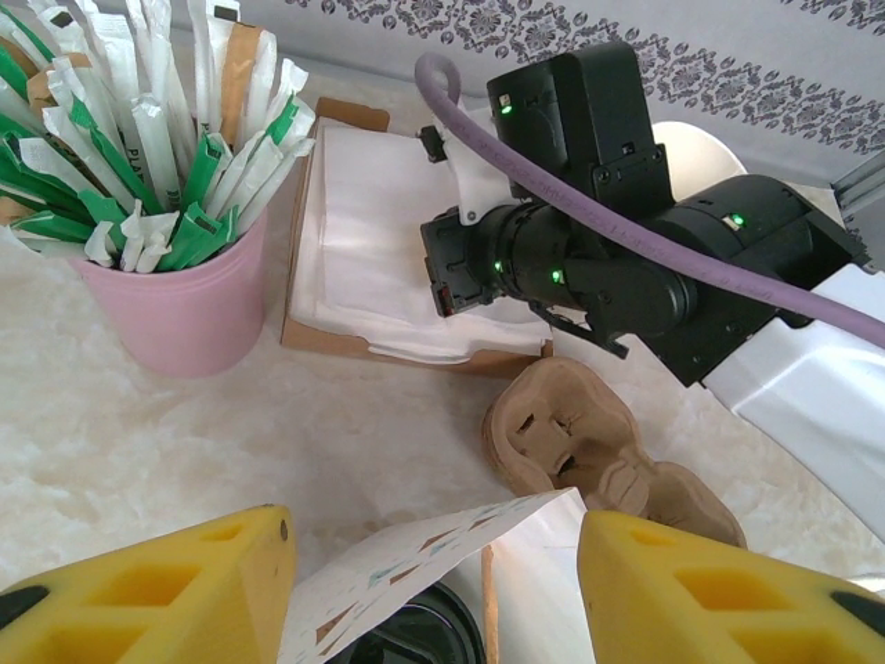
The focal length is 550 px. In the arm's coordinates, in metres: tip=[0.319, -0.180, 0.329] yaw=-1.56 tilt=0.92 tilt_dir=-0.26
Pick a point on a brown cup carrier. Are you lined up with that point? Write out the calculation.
Brown cup carrier: pixel (581, 443)
Where the gripper would land, going straight down: (283, 566)
Offset right in the picture ≈ 0.215 m
Offset up in the picture ≈ 0.092 m
Picture right, in the arm's axes = (cos(yaw), sin(yaw)) = (cos(-1.56), sin(-1.56)) = (0.011, -1.000)
Picture up, in the arm's axes = (-sin(yaw), cos(yaw)) = (1.000, 0.011)
Move = offset right × picture right + offset up × picture up = 0.215 × (0.011, -1.000) + 0.092 × (1.000, 0.011) = (0.094, -0.214) m
Goal = tip + move = (0.319, -0.180) + (0.094, -0.214) = (0.413, -0.394) m
Length of the move = √(0.094² + (-0.214)²) = 0.234 m
Lined up (within 0.02 m)? 0.234 ≥ 0.02, so no
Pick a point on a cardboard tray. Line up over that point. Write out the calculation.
Cardboard tray: pixel (297, 332)
Where the gripper would land, going straight down: (283, 566)
Offset right in the picture ≈ -0.010 m (as if seen from straight overhead; perspective puts the point's pixel right of the landing spot)
Offset up in the picture ≈ 0.155 m
Picture right, in the arm's axes = (cos(yaw), sin(yaw)) = (cos(-1.56), sin(-1.56)) = (0.011, -1.000)
Picture up, in the arm's axes = (-sin(yaw), cos(yaw)) = (1.000, 0.011)
Move = offset right × picture right + offset up × picture up = -0.010 × (0.011, -1.000) + 0.155 × (1.000, 0.011) = (0.155, 0.012) m
Goal = tip + move = (0.319, -0.180) + (0.155, 0.012) = (0.474, -0.168) m
Length of the move = √(0.155² + 0.012²) = 0.155 m
Lined up to begin with (within 0.02 m)? 0.155 ≥ 0.02, so no
